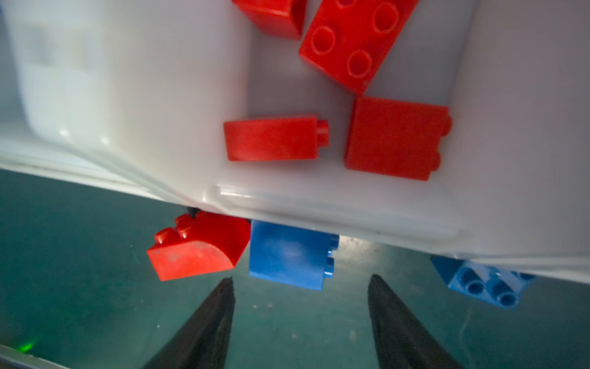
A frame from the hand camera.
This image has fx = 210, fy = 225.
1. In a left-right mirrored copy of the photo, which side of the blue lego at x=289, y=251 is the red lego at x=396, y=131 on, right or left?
Left
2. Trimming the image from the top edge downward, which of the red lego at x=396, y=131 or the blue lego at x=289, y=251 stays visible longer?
The blue lego
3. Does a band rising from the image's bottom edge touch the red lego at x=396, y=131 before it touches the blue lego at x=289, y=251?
No
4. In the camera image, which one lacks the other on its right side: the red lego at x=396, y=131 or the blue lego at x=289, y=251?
The red lego
